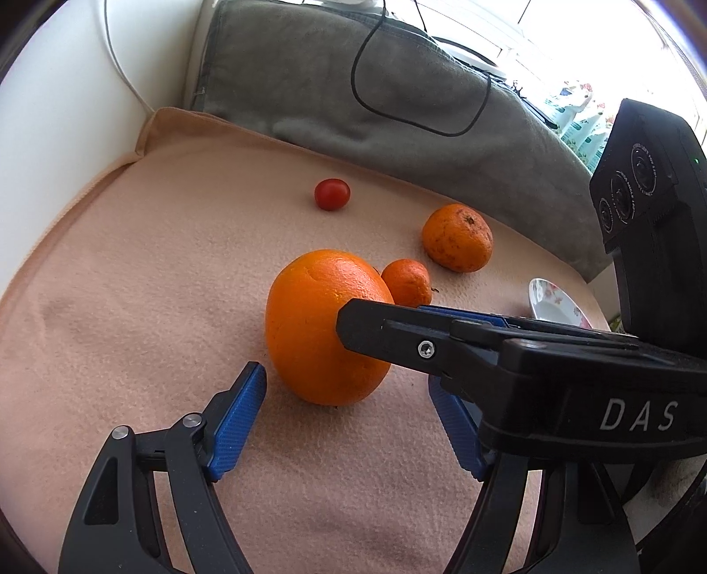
What is the distance between the camera and the surface at (430, 86)? (Unit: centimeters) Answer: 22.5 cm
What's the depth to the surface at (407, 337)? (Unit: centimeters) Answer: 7.8 cm
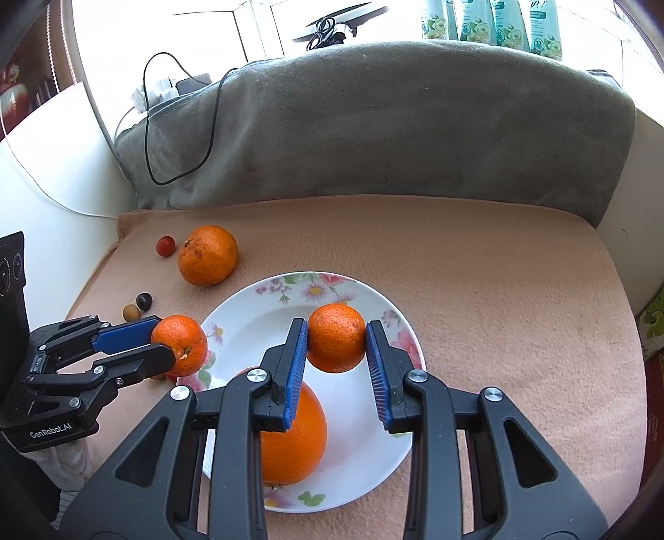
What is the distance between the camera and the surface at (239, 384)? (Unit: centimeters) Answer: 7.3 cm
What's the depth to the surface at (333, 82)? (Unit: centimeters) Answer: 19.8 cm
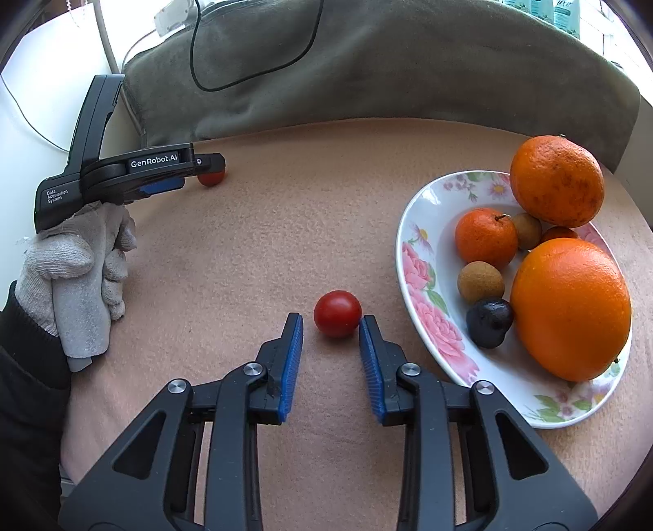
What is the distance between the camera and the surface at (331, 63)? (Unit: centimeters) Answer: 20.6 cm
What's the depth to the surface at (354, 365)? (Unit: centimeters) Answer: 11.8 cm
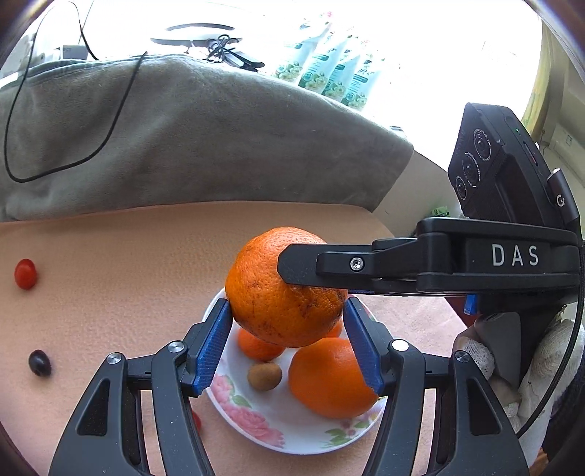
What is the distance between the camera and the surface at (397, 86)? (Unit: centimeters) Answer: 106.4 cm
What's the depth to the surface at (395, 88)? (Unit: centimeters) Answer: 107.3 cm
